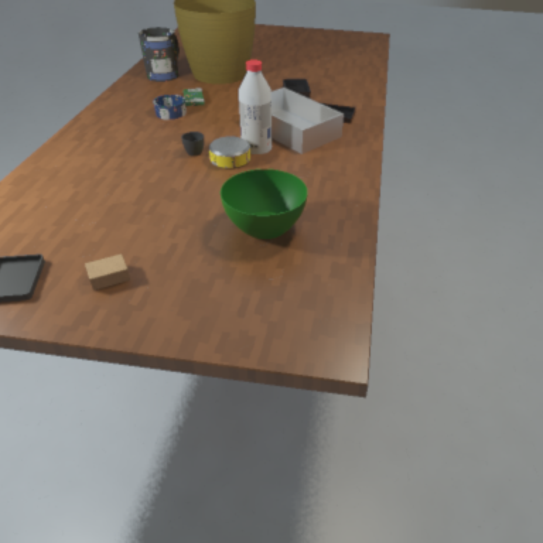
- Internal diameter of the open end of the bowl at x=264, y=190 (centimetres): 14.5 cm
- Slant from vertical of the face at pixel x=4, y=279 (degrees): 90°
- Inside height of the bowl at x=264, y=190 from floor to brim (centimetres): 7.0 cm
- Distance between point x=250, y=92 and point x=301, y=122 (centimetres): 22.5 cm
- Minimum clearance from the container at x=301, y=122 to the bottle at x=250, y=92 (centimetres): 2.1 cm
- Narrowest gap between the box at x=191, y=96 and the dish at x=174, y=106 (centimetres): 1.4 cm
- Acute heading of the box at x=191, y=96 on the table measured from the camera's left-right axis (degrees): 79°
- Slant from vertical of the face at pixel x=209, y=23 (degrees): 4°
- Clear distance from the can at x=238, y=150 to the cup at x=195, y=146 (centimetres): 1.8 cm
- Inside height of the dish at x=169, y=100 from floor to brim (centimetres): 2.9 cm
